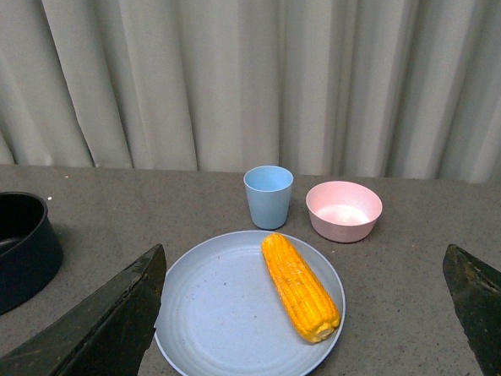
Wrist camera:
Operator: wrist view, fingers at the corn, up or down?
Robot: down
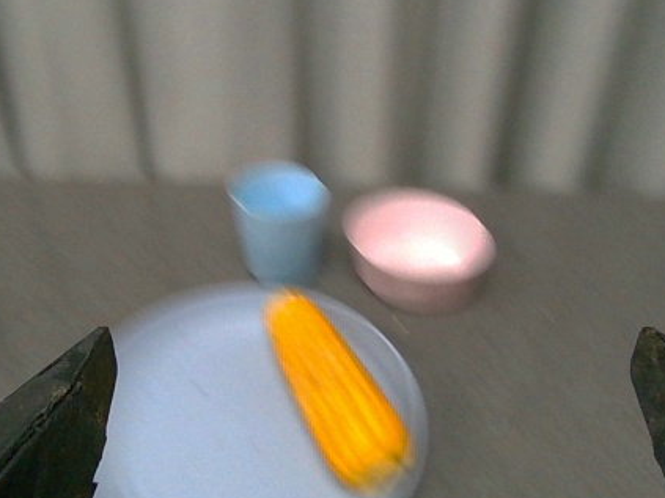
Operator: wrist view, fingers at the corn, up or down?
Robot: down
